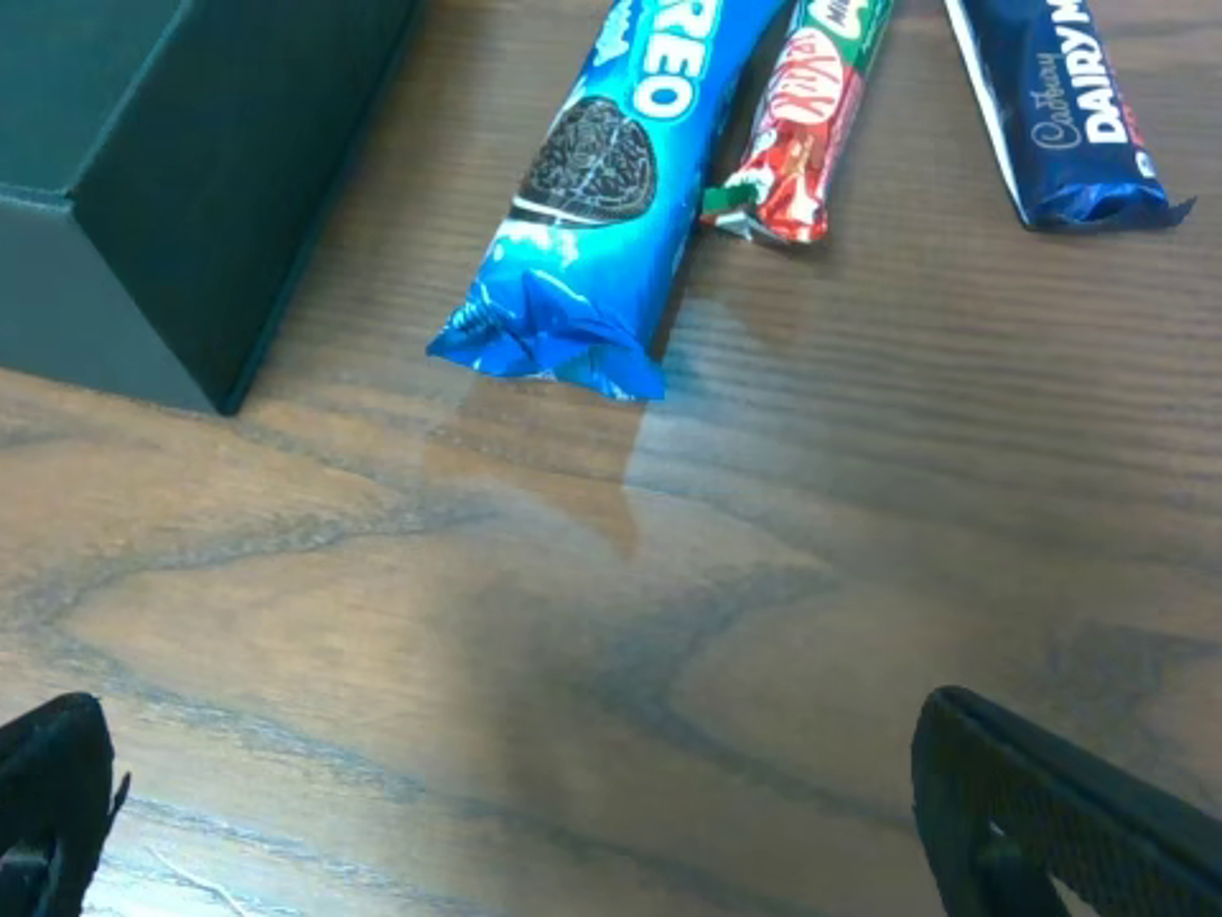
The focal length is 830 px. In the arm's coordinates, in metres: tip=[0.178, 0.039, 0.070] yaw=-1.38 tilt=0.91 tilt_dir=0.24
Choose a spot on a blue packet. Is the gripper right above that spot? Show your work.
Blue packet: pixel (1070, 149)
Going straight down, the gripper lands at: (523, 811)
Error right in the picture ≈ 0.144 m
Error up in the picture ≈ 0.158 m
Picture right, in the arm's axes = (cos(yaw), sin(yaw)) = (cos(-1.38), sin(-1.38)) = (0.190, -0.982)
Picture up, in the arm's axes = (-sin(yaw), cos(yaw)) = (0.982, 0.190)
Move = error right × picture right + error up × picture up = 0.144 × (0.190, -0.982) + 0.158 × (0.982, 0.190) = (0.183, -0.111) m
Target = tip + move = (0.178, 0.039) + (0.183, -0.111) = (0.361, -0.072) m
Length of the move = √(0.183² + (-0.111)²) = 0.214 m
Lined up (within 0.02 m)? 0.214 ≥ 0.02, so no
